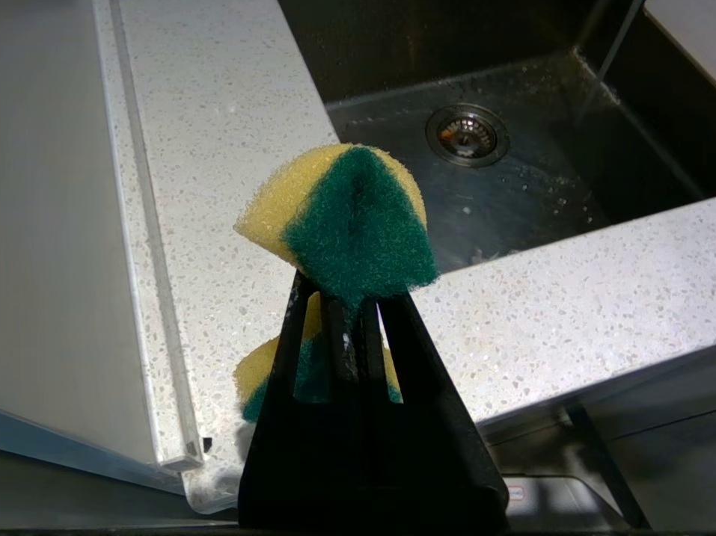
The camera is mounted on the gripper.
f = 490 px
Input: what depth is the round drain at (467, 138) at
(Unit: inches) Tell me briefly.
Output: Seen from the camera, the round drain at (467, 138) lies at a depth of 27.4 in.
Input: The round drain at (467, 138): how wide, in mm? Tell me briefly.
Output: The span of the round drain at (467, 138) from edge to edge is 117 mm.
